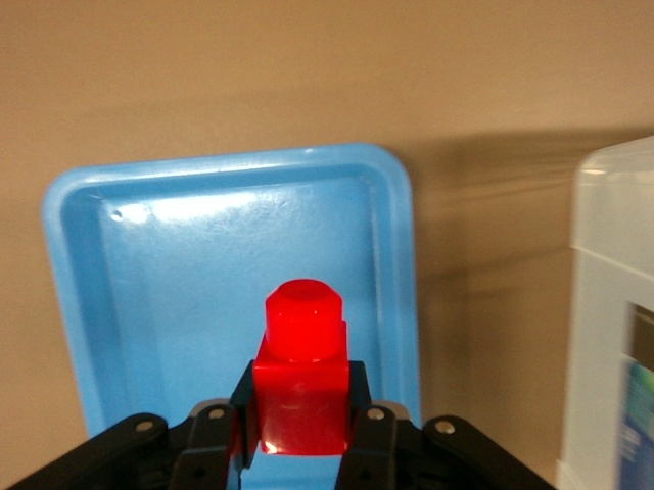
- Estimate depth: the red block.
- 0.129 meters
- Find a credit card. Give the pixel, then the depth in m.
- not in view
